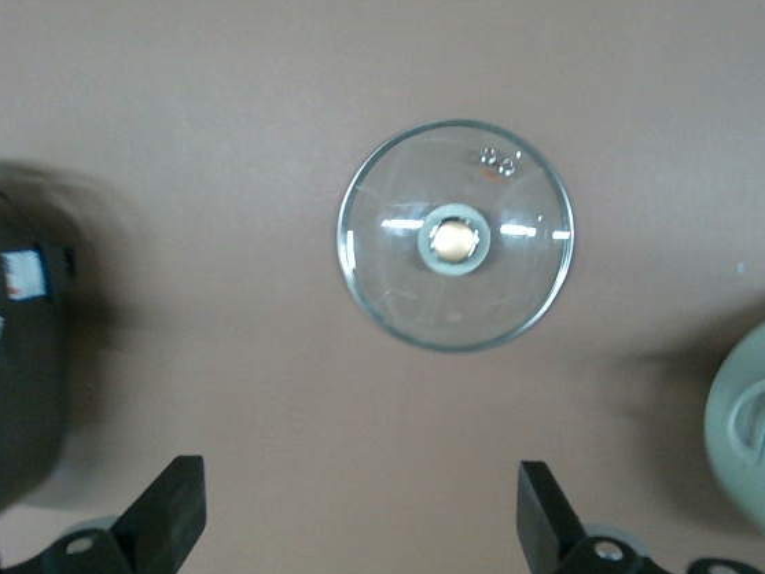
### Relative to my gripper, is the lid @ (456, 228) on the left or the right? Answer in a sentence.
Relative to my fingers, the lid @ (456, 228) is on my right.

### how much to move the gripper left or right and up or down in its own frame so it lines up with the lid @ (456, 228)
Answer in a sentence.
Aligning the claw with the lid @ (456, 228) in the end effector's frame takes 3 inches right and 4 inches up.

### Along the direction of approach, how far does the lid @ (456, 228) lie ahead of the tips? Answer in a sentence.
The forward distance from the fingertips along the approach axis to the lid @ (456, 228) is 15 inches.

